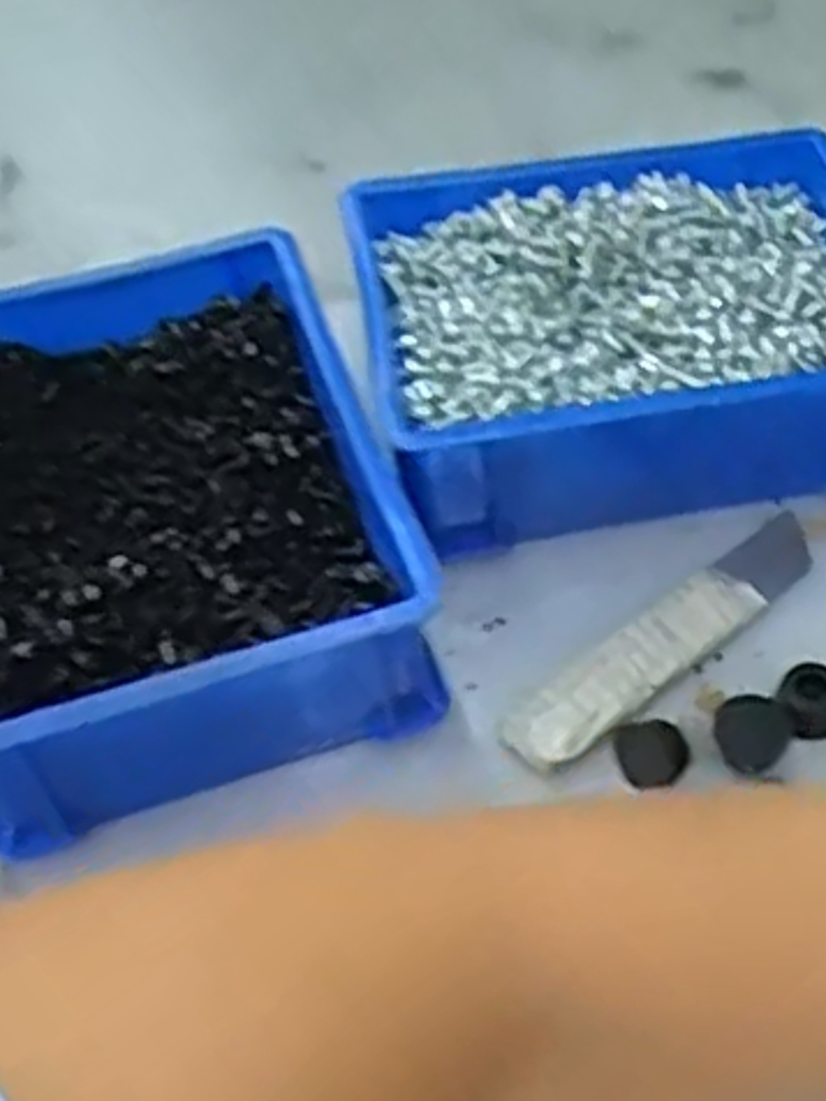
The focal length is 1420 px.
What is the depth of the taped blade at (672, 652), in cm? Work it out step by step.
Opposite edges: (516, 754), (804, 531)
Real size ≈ 12.2 cm
Size in pixels = √((804 - 516)² + (754 - 531)²) = 364 px
Depth = focal length · real size / size in pixels = 1420 · 12.2 / 364 = 47.6 cm
